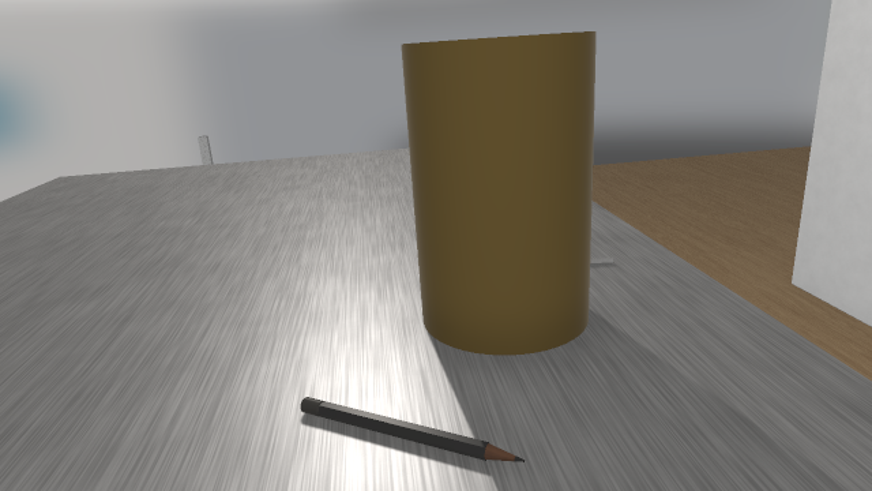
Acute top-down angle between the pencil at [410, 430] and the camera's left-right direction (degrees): 26°
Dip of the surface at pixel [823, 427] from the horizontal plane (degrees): 0°
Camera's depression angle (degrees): 19°
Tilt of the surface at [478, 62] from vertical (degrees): 0°
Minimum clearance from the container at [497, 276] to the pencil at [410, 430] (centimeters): 9.2 centimeters
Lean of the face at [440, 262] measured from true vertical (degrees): 0°
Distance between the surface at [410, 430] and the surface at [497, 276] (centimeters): 11.3 centimeters
